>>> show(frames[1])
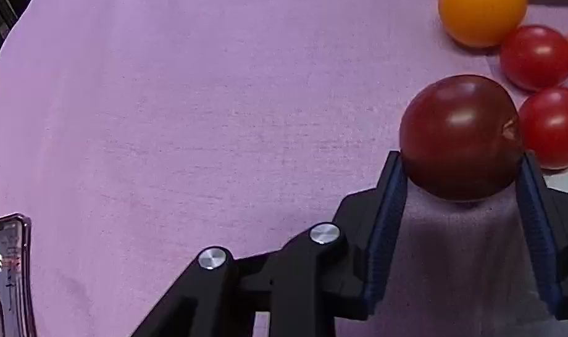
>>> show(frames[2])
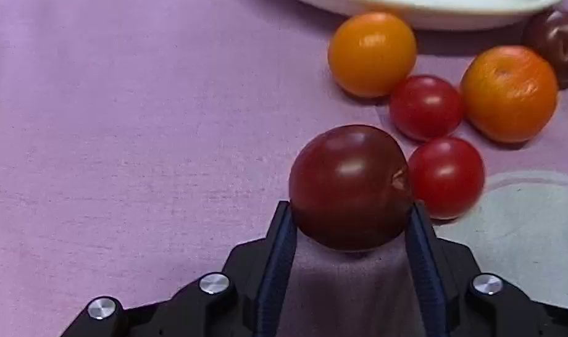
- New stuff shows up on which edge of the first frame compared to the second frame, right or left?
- Left
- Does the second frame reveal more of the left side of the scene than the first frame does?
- No
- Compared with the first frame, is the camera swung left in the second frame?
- No
